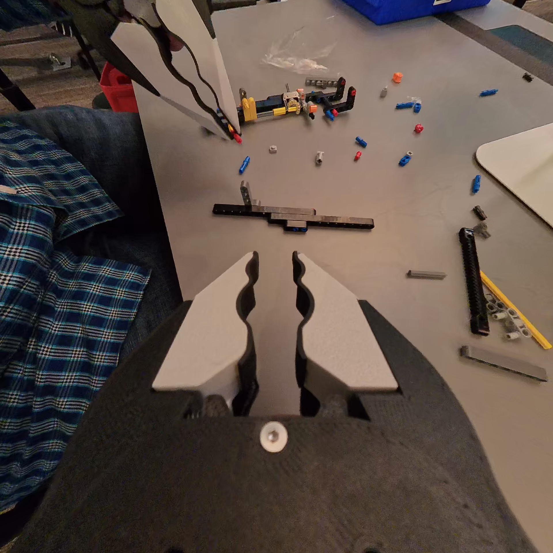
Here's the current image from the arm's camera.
Relative to the black toothed rack @ (474, 281), the blue bin @ (419, 9) is further back by 9.4 inches.
Along the camera's viewing axis, the black beam assembly @ (293, 215) is 9.0 inches out.
In the comparison between point (533, 478) and point (527, 202), the closer to the camera is point (533, 478).
